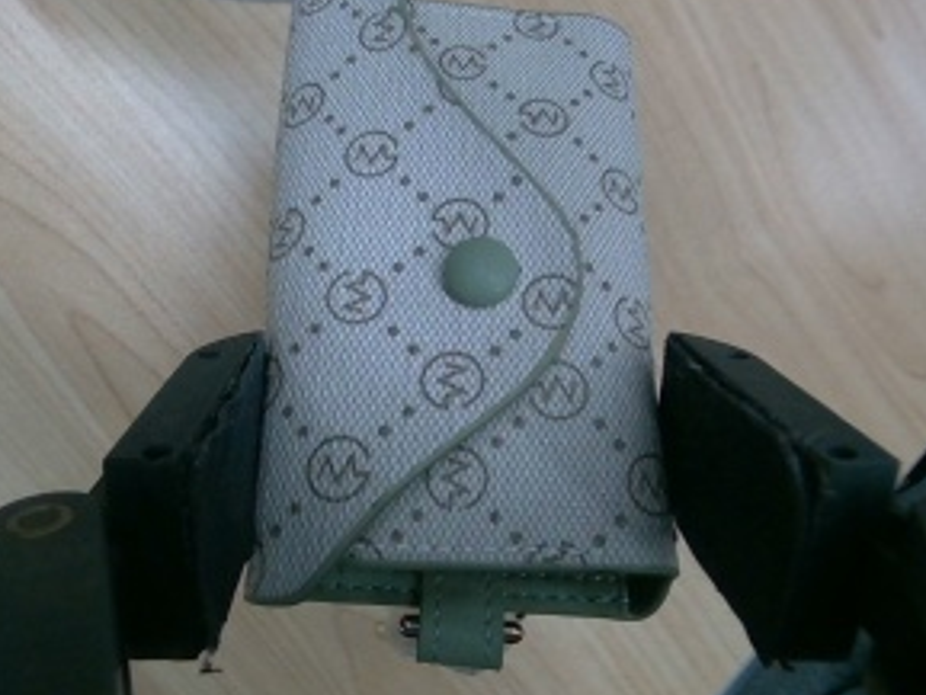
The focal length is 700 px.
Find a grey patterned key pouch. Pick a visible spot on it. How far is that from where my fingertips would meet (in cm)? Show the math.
Where the fingertips would meet: pixel (461, 376), depth ≈ 11.2 cm
Grey patterned key pouch: pixel (459, 501), depth ≈ 8.3 cm
Ahead = object depth − fingertip depth = 8.3 − 11.2 = -2.9 cm
Right of the fingertips ≈ -0.2 cm
Down from the fingertips ≈ 1.3 cm
Total distance = √(ahead² + right² + down²) = √((-2.9)² + (-0.2)² + 1.3²) = 3.2 cm
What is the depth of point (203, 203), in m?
0.187
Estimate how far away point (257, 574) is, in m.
0.084
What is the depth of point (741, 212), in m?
0.240
